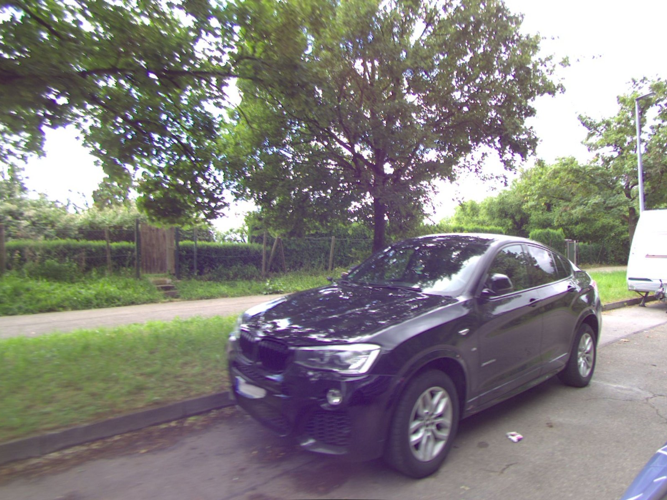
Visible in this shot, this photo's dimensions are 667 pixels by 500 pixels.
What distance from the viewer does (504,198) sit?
35.6m

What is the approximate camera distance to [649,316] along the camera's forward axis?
336 inches

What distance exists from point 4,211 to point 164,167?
8.64 m

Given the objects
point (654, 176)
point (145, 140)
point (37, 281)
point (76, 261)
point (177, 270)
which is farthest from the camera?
point (654, 176)

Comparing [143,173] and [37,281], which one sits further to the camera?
[37,281]

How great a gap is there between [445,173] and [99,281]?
9.52 m

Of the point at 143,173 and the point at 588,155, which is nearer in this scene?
the point at 143,173

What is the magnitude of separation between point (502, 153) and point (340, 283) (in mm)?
3699

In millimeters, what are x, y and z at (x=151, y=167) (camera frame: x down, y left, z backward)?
(-1431, 3265, -7452)

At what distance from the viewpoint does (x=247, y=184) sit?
7.68 meters

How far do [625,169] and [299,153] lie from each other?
15064 millimetres

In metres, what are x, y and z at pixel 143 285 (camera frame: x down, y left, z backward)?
(0.98, 5.55, -12.17)

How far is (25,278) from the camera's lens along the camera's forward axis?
10.7m

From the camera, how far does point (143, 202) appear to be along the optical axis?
7.29 meters

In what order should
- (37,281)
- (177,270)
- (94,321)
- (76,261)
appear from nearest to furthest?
(94,321), (37,281), (76,261), (177,270)

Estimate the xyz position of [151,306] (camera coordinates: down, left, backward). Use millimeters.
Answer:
(1398, 4695, -10771)

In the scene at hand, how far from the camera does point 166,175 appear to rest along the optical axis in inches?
297

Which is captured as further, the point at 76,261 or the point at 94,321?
the point at 76,261

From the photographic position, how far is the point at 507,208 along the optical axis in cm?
3593

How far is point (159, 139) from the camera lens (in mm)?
7311

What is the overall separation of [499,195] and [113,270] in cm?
3317

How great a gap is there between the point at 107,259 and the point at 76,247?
876mm

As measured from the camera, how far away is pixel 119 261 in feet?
41.0
